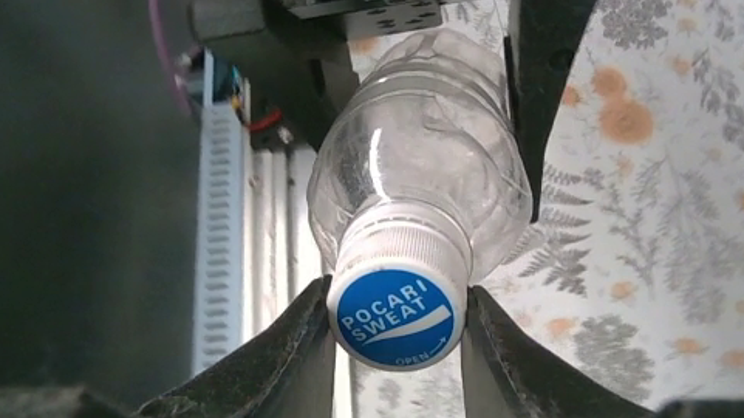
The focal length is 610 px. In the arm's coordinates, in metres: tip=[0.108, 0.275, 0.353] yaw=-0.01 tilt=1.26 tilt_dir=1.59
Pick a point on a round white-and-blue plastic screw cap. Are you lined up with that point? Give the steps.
Round white-and-blue plastic screw cap: pixel (395, 310)
Spot straight below the gripper: (401, 295)
Error right in the picture ≈ 0.000 m
Error up in the picture ≈ -0.008 m
Picture right, in the arm's axes = (cos(yaw), sin(yaw)) = (cos(-0.01), sin(-0.01)) = (1.000, -0.010)
Picture up, in the arm's axes = (-sin(yaw), cos(yaw)) = (0.010, 1.000)
Move = error right · picture right + error up · picture up = 0.000 · (1.000, -0.010) + (-0.008) · (0.010, 1.000) = (0.000, -0.008) m
Target = tip + move = (0.108, 0.275) + (0.000, -0.008) = (0.108, 0.267) m
Length of the move = √(0.000² + (-0.008)²) = 0.008 m
Lined up (within 0.02 m)? 0.008 < 0.02, so yes
